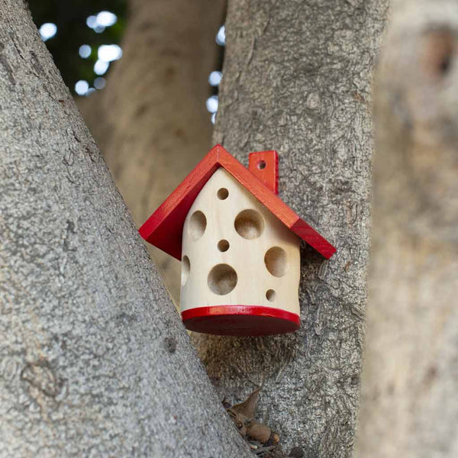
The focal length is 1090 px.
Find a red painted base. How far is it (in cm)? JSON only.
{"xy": [240, 320], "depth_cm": 77.7}
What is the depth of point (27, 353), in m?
0.625
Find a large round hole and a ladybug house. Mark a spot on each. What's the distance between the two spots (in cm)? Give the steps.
Large round hole: pixel (185, 269), depth: about 82.5 cm
Ladybug house: pixel (234, 246), depth: about 78.0 cm
Gap in the image plane: about 4.1 cm
Depth gap = 82.5 - 78.0 = 4.5 cm
Distance = sqrt(gap in the image plane^2 + depth gap^2) = sqrt(4.1^2 + 4.5^2) = 6.1 cm
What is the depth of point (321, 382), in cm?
78.8
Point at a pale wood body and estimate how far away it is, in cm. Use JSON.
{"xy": [237, 250], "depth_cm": 77.9}
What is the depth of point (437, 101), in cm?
54.6
